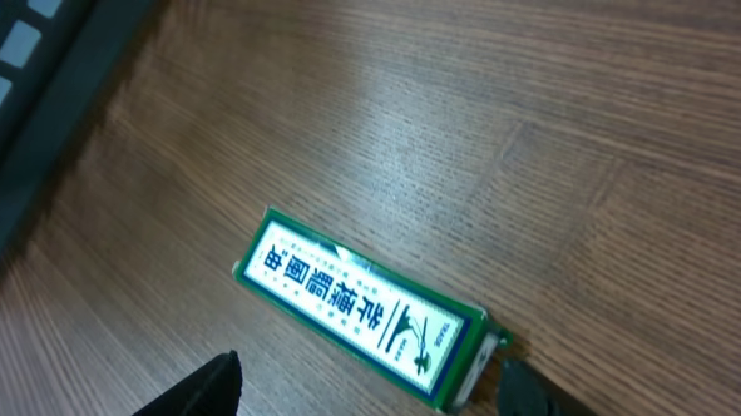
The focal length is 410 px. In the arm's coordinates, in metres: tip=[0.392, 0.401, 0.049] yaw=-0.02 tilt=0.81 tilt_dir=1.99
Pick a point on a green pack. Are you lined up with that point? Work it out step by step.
Green pack: at (361, 307)
Spot straight below the gripper: (409, 367)
Gap right in the picture ≈ -0.015 m
Gap up in the picture ≈ 0.019 m
Picture right, in the arm's axes = (cos(yaw), sin(yaw)) = (cos(-0.02), sin(-0.02)) = (1.000, -0.020)
Picture up, in the arm's axes = (-sin(yaw), cos(yaw)) = (0.020, 1.000)
Move = gap right · picture right + gap up · picture up = -0.015 · (1.000, -0.020) + 0.019 · (0.020, 1.000) = (-0.015, 0.019) m
Target = tip + move = (0.392, 0.401) + (-0.015, 0.019) = (0.377, 0.420) m
Distance to move = √((-0.015)² + 0.019²) = 0.024 m
Lined up (within 0.02 m)? 0.024 ≥ 0.02, so no
